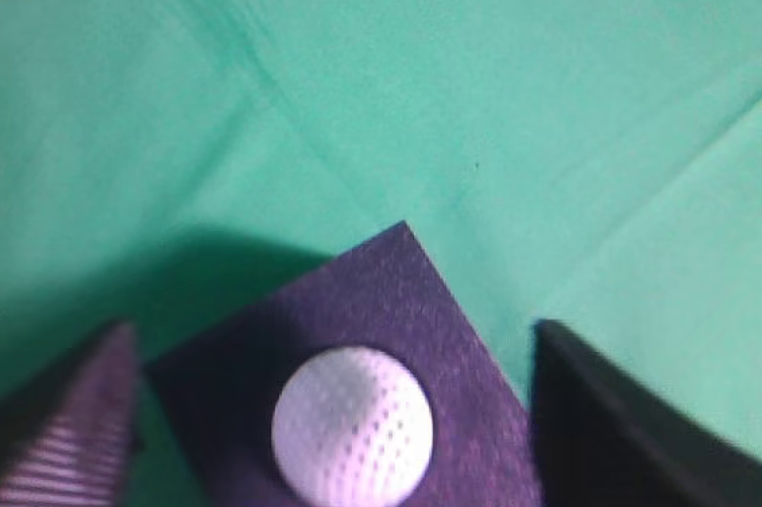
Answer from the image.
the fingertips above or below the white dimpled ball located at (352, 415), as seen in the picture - Above.
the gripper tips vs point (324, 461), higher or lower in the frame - Higher.
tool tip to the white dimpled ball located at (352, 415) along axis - 1.9 cm.
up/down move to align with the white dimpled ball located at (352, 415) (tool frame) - 4.4 cm down.
